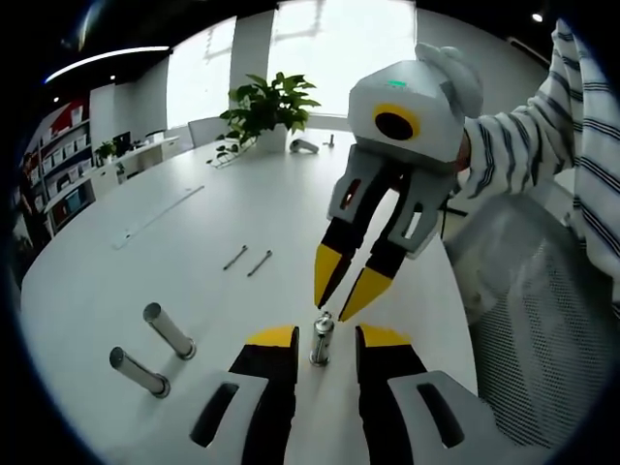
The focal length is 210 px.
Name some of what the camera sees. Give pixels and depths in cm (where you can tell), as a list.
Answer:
- mesh chair (542, 320)
- short upright metal pin (320, 340): 12.9 cm

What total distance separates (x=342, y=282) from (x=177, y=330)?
7.49 inches

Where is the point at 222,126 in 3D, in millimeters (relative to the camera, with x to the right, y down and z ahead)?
(-879, -959, 1430)

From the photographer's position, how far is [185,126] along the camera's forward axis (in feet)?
8.902

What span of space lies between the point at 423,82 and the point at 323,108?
101.84 inches

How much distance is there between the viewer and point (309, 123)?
7.485 ft

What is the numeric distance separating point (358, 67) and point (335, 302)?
2.610m

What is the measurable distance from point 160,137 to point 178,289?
3.939 metres

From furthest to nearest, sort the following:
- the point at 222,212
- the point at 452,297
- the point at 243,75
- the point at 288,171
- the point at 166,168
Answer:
the point at 243,75, the point at 166,168, the point at 288,171, the point at 222,212, the point at 452,297

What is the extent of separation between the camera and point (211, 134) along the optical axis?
4.465 feet

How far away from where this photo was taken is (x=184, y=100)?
2.453 metres

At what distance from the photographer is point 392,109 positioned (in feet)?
0.291

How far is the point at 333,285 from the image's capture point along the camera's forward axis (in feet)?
0.503

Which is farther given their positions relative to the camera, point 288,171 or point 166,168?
point 166,168

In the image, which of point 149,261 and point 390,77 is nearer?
point 390,77

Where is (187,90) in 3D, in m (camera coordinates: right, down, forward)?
(-2.447, -2.629, 2.340)

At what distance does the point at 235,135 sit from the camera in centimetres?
66.6

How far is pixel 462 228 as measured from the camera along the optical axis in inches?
11.68
